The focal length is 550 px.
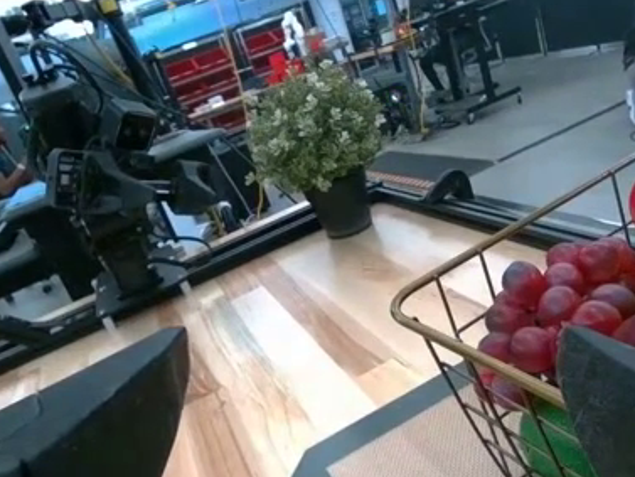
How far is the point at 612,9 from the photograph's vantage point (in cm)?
386.6

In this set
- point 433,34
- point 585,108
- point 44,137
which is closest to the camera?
point 44,137

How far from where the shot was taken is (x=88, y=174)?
55.3 cm

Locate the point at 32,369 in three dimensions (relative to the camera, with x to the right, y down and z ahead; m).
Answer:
(-0.337, 0.156, 0.635)

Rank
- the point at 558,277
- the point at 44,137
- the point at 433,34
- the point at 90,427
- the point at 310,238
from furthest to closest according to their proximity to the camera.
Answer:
the point at 433,34, the point at 310,238, the point at 44,137, the point at 558,277, the point at 90,427

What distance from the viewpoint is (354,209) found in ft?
2.269

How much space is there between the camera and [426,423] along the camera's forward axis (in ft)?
1.167

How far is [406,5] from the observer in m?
4.272

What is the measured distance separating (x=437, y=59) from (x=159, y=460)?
4.486 metres

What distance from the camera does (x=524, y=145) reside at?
10.915 feet

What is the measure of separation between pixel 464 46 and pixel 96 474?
14.966ft

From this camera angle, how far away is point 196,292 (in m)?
0.691

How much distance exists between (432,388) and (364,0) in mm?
4719

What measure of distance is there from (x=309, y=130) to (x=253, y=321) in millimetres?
223

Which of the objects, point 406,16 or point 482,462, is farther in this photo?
point 406,16

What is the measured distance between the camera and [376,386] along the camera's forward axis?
0.409m

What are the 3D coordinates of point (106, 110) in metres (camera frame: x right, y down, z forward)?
(-0.230, -0.140, 0.598)

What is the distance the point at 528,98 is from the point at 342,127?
414.0 centimetres

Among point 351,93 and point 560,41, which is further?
point 560,41

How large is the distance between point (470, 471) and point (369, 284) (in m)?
0.273

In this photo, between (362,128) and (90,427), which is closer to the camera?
(90,427)

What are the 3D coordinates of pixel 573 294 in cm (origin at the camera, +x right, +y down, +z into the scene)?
(12.2, 2.7, 25.7)

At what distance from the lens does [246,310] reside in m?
0.598
